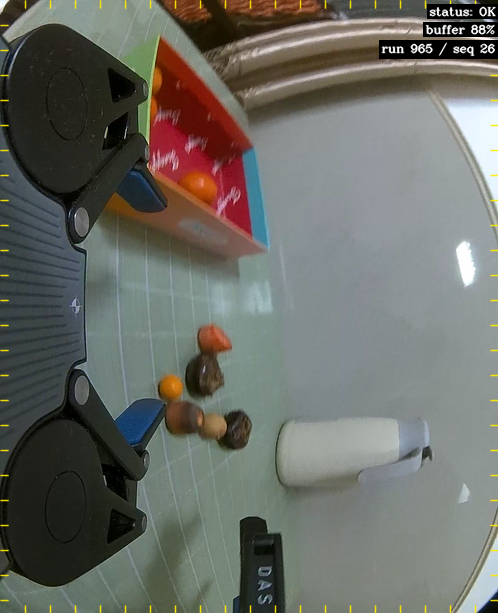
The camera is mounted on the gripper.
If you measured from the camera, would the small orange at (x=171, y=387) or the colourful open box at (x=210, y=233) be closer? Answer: The small orange sits closer.
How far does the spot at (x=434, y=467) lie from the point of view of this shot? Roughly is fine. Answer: Close to 429 mm.
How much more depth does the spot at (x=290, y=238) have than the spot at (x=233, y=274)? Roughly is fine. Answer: 217 mm.
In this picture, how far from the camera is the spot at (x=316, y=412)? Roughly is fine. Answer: Around 552 mm.
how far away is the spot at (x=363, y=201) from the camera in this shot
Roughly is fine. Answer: Depth: 558 mm.
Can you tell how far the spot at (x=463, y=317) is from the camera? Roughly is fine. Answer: About 449 mm.
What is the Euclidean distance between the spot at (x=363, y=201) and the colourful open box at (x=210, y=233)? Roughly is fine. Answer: roughly 451 mm
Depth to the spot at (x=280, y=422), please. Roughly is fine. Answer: 499 mm from the camera.
